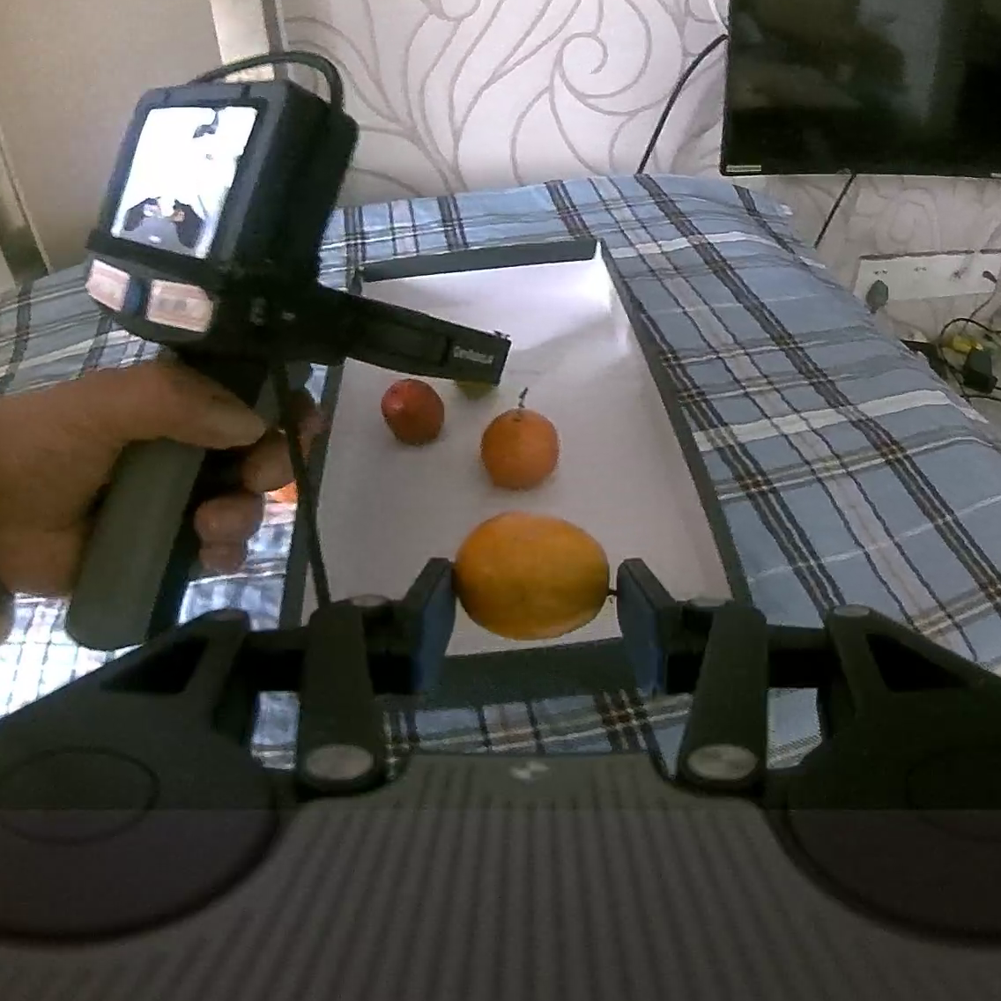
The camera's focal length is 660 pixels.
> To bring the camera into contact with one of the orange fruit at (531, 574) or the tangerine at (519, 448), which needs less travel?
The orange fruit.
> For a loop over y counting down from height-1 in top-left-origin pixel coordinates, which is reached first, the orange fruit at (531, 574) or the red fruit at (412, 411)?
The orange fruit.
> If the items were numbered upward starting from the bottom of the picture, which of the orange fruit at (531, 574) or the red fruit at (412, 411) gets the smaller number?
The orange fruit.
